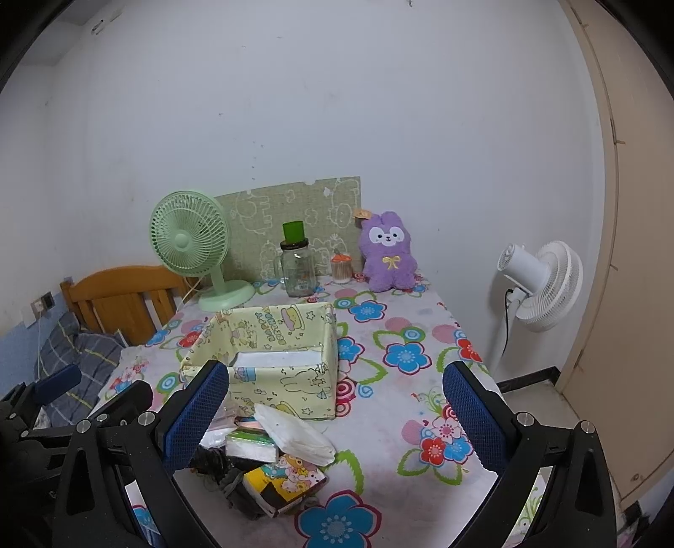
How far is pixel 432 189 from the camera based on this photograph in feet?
2.205

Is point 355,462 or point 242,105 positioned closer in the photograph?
point 355,462

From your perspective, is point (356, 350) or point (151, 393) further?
point (356, 350)

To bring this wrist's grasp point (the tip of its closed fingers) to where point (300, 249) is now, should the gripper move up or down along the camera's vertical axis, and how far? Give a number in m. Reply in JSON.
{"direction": "up", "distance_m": 0.131}

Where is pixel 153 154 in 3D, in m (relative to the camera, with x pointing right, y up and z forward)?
(-0.594, 0.442, 0.613)

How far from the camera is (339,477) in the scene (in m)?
0.231

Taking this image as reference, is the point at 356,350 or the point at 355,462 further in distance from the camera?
the point at 356,350

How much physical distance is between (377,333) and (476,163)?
0.594 metres

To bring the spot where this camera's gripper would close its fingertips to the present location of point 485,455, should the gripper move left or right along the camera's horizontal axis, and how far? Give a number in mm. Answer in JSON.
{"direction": "right", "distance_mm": 51}

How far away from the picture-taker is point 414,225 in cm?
71.8

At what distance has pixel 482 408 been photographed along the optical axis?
7.3 cm

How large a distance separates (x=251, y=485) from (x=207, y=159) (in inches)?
31.12

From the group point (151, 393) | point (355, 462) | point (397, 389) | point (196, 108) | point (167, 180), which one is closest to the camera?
point (151, 393)

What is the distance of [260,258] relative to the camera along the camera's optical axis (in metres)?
0.768

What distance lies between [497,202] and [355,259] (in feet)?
1.635

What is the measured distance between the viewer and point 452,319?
488mm

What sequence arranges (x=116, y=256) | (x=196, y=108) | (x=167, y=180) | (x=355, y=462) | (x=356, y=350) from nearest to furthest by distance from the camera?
(x=355, y=462)
(x=356, y=350)
(x=196, y=108)
(x=167, y=180)
(x=116, y=256)

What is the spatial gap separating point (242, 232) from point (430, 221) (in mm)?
560

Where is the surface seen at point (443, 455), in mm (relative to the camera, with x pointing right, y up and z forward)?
(125, -191, 235)

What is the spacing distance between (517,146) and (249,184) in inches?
33.65

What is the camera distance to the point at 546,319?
52.8cm

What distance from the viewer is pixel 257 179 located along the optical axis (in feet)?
2.201

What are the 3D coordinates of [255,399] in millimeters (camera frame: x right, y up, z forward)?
(-100, -139, 295)

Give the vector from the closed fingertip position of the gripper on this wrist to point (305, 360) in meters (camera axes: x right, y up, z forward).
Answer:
(-0.050, -0.080, 0.283)

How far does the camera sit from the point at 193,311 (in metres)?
0.644

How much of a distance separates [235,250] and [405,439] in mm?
695

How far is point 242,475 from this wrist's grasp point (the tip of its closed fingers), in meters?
0.197
